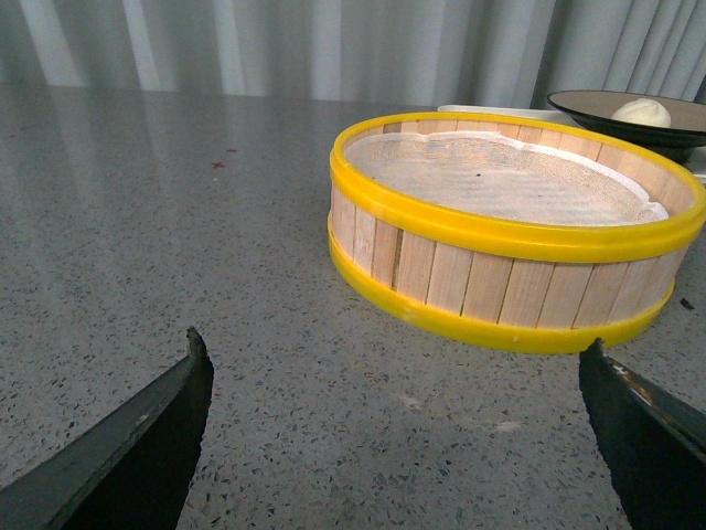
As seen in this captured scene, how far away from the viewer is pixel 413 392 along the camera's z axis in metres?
0.192

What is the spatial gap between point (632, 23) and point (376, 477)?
768mm

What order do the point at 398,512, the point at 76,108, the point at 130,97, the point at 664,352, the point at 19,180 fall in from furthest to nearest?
1. the point at 130,97
2. the point at 76,108
3. the point at 19,180
4. the point at 664,352
5. the point at 398,512

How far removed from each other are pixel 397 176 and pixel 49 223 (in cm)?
25.6

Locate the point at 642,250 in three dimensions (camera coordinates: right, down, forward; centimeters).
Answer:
(12.9, -1.0, 19.3)

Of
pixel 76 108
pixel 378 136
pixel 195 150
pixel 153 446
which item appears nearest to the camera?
pixel 153 446

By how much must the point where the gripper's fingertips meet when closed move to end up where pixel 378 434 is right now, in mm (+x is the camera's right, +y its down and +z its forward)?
(2, 42, 71)

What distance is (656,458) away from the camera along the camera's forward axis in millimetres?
77

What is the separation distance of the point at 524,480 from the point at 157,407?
136 millimetres

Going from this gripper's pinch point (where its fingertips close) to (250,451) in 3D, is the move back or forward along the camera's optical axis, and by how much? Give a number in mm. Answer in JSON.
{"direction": "forward", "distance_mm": 62}

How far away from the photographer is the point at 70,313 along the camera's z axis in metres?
0.229

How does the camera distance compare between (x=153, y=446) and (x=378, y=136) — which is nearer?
(x=153, y=446)

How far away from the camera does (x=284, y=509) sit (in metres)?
0.145

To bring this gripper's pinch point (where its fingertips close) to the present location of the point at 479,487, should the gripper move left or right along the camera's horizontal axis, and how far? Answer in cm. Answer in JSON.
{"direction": "right", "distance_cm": 3.6}

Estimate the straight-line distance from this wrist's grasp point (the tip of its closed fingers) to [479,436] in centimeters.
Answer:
9.3

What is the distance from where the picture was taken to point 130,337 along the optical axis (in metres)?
0.215

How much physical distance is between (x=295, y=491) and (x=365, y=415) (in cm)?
4.2

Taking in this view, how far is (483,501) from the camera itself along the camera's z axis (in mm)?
150

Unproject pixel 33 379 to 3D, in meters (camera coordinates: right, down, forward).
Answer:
(-0.138, 0.046, 0.189)

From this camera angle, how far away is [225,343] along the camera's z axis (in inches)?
8.41

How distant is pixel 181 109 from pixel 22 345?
52.3 cm

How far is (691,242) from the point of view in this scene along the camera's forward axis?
21.0 centimetres

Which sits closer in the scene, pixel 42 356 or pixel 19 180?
pixel 42 356

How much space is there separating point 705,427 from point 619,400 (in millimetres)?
14

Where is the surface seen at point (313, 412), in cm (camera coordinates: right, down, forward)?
(-1.6, 5.8, 18.0)

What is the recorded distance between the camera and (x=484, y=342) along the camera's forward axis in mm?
217

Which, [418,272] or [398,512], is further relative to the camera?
[418,272]
